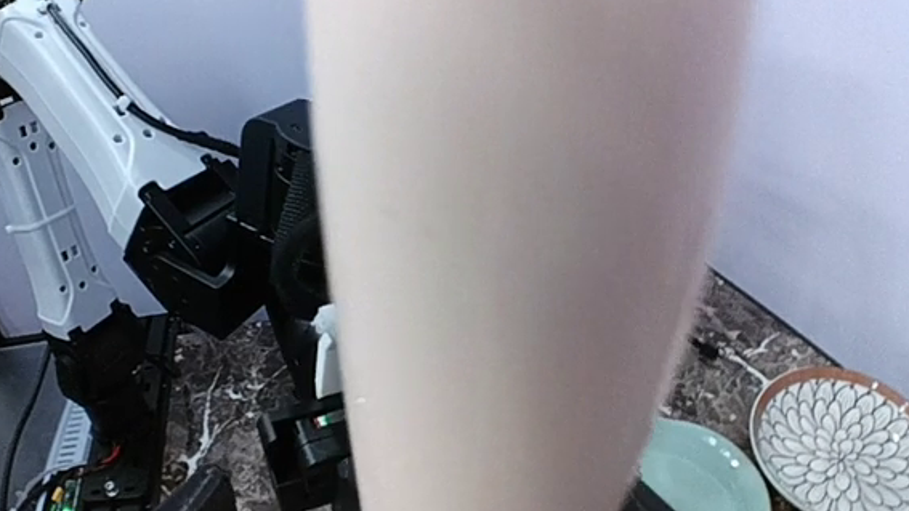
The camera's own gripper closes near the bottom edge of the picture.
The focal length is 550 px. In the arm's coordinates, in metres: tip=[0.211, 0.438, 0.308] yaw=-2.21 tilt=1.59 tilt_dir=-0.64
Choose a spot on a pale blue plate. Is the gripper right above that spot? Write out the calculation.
Pale blue plate: at (701, 473)
Going straight down, the gripper lands: below the image
Offset right in the image ≈ 0.233 m
Offset up in the image ≈ 0.199 m
Image right, in the arm's axes = (cos(yaw), sin(yaw)) = (cos(-2.21), sin(-2.21)) = (-0.597, -0.803)
Image up, in the arm's axes = (-sin(yaw), cos(yaw)) = (0.803, -0.597)
Move = offset right * image right + offset up * image up = 0.233 * (-0.597, -0.803) + 0.199 * (0.803, -0.597) = (0.021, -0.306) m
Target = tip + move = (0.211, 0.438) + (0.021, -0.306) = (0.232, 0.132) m
Distance to move = sqrt(0.021^2 + (-0.306)^2) = 0.307 m
Lined up (within 0.02 m)? 0.307 >= 0.02, so no
